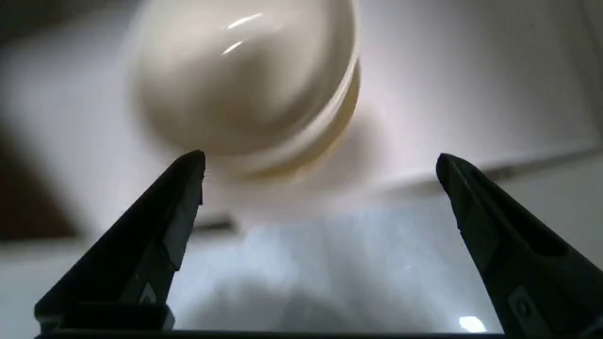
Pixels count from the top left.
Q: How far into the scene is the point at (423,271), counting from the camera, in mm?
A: 579 millimeters.
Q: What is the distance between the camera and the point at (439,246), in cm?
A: 57.6 centimeters.
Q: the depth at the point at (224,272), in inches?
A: 26.4 inches.
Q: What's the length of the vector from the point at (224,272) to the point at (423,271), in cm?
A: 40.6 centimeters.
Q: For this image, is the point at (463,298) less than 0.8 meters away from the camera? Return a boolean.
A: True
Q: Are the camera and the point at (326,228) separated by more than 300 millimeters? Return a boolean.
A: True
